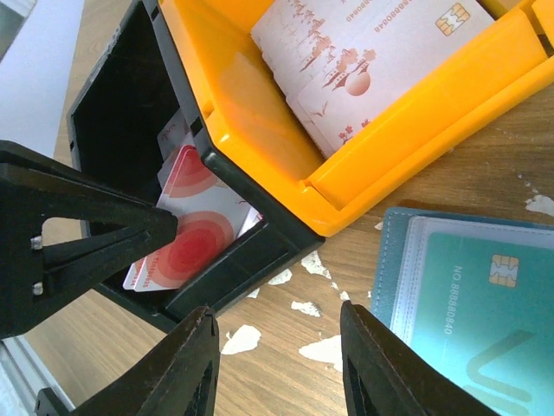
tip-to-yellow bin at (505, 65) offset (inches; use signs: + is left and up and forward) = (-3.0, 2.6, 2.0)
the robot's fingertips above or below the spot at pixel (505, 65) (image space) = below
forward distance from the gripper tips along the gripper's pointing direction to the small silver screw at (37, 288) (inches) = 1.4
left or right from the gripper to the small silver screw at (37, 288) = left
